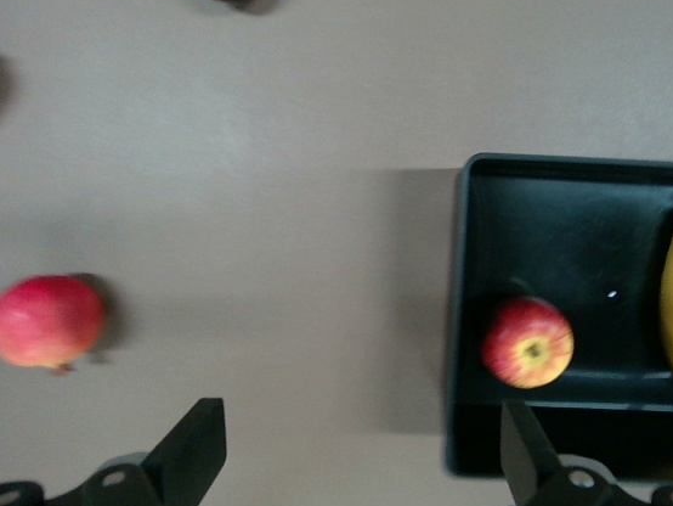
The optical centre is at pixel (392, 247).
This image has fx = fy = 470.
Describe the apple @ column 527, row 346's position with the gripper's fingertips as the reference point: three values x, y, z in mm, camera axes x right, y down, z forward.

118, 16, 210

